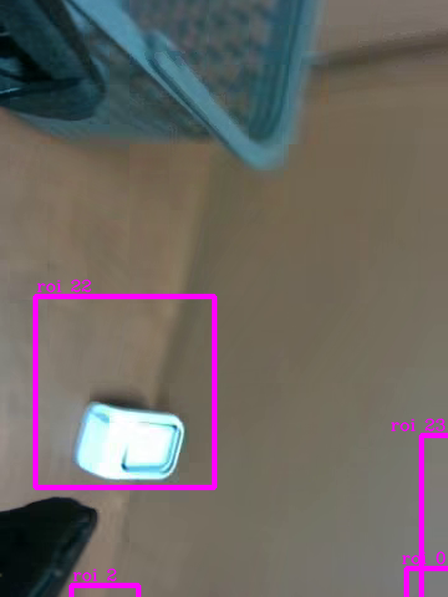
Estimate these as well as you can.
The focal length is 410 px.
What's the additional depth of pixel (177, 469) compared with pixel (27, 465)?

~15.4 cm

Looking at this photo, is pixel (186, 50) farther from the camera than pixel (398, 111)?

No

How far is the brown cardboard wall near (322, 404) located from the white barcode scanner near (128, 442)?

~27.2 cm

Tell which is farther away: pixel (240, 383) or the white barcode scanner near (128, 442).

Pixel (240, 383)

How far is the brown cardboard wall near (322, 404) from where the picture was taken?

~56.1 cm

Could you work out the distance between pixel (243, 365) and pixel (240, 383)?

~2.9 cm

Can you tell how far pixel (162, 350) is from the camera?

~67.6 cm

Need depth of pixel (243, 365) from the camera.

~63.8 cm

